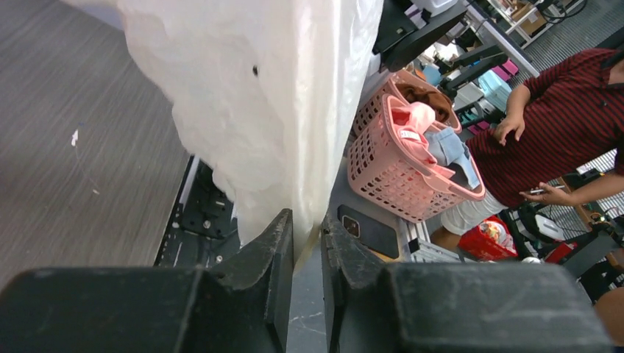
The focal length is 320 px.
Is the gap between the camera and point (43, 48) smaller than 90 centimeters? yes
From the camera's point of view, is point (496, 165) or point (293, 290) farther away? point (496, 165)
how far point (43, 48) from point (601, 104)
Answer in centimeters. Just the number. 161.1
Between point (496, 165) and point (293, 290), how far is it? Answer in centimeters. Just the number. 124.8
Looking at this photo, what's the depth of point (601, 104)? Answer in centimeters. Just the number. 114.3
